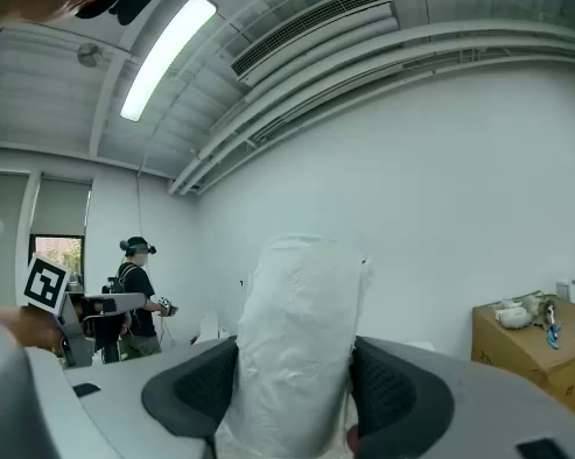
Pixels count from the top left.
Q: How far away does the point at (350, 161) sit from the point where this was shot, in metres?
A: 1.48 meters
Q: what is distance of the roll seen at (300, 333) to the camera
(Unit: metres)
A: 0.09 meters
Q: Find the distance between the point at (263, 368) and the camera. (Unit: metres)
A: 0.08 meters
